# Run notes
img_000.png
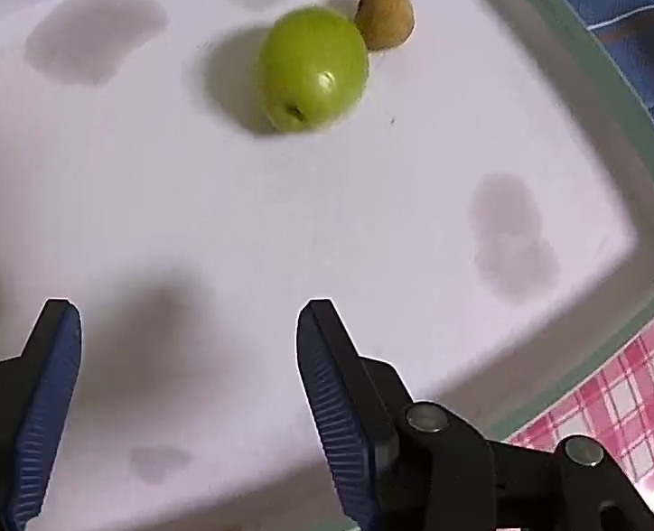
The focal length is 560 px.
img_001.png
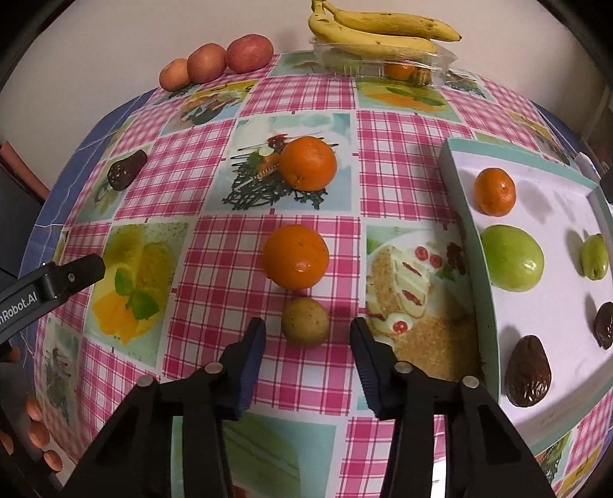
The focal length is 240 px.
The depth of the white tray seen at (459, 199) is 0.127 m.
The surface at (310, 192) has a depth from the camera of 0.168 m.
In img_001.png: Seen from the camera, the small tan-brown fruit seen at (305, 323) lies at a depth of 0.112 m.
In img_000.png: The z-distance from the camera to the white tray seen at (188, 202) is 0.184 m.
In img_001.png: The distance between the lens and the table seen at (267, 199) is 0.170 m.
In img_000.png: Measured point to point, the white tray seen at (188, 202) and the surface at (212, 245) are 0.018 m apart.
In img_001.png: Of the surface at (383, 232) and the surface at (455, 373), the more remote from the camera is the surface at (383, 232).
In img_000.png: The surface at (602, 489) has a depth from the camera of 0.073 m.
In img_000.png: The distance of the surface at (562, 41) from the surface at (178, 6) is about 0.167 m.
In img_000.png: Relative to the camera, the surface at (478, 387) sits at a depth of 0.184 m.
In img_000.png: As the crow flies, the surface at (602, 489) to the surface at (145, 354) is 0.138 m.
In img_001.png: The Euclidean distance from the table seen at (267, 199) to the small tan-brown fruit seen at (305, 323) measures 0.101 m.
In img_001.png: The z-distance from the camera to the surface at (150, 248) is 0.169 m.
